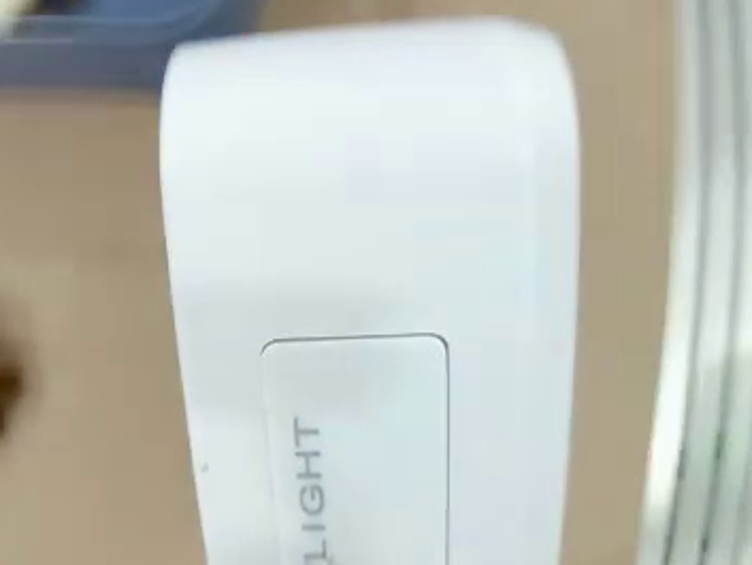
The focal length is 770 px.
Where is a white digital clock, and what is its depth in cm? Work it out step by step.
Location: (369, 363)
Opposite edges: (191, 443), (569, 422)
Span in the image = sqrt((569 - 191)**2 + (443 - 422)**2) = 379 px
Real span ~ 4.6 cm
Distance = focal length * real span / span in the image = 770 * 4.6 / 379 = 9.3 cm
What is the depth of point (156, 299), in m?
0.401
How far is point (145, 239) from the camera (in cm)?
40.3
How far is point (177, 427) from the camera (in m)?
0.397
